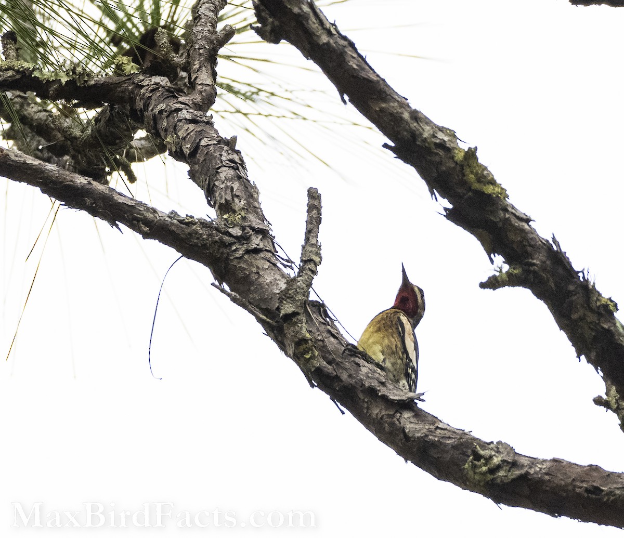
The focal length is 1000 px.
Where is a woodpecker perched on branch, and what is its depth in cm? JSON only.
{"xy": [397, 335], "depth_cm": 111.9}
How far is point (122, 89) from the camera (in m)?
0.851
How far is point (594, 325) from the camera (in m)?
0.716
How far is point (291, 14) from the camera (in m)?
0.765
